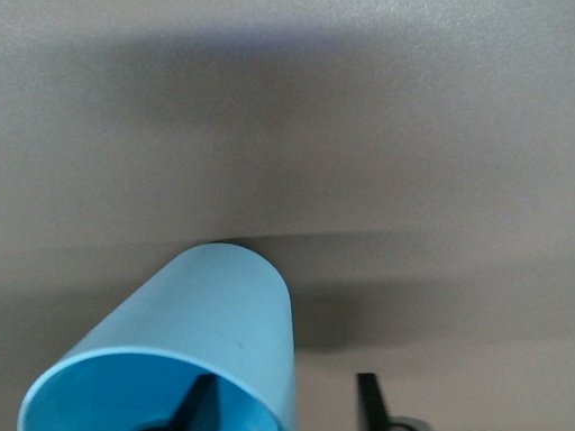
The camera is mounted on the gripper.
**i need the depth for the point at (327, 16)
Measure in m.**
Roughly 0.145 m.

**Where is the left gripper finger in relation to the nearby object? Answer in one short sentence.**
The left gripper finger is at the open mouth of the light blue cup.

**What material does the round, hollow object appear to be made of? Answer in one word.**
Plastic

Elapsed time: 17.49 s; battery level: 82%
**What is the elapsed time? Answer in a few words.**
17.49 s

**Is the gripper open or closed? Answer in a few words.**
It is open.

